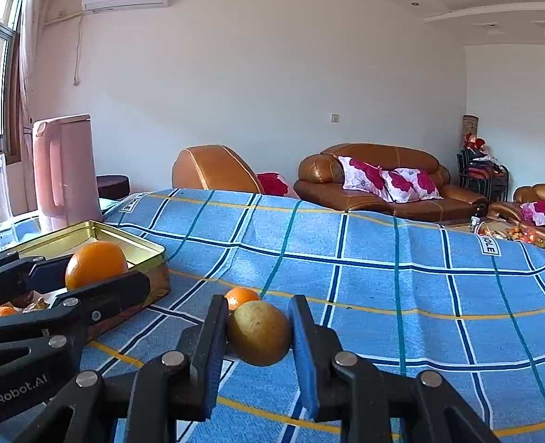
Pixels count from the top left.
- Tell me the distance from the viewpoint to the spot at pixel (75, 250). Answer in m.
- about 0.36 metres
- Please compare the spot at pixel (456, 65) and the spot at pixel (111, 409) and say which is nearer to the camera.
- the spot at pixel (111, 409)
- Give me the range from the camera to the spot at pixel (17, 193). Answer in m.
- about 1.56 metres
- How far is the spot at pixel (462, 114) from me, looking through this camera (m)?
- about 3.49 metres
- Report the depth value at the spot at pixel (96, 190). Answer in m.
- about 0.49 metres
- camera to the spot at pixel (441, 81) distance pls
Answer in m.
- about 3.17 metres
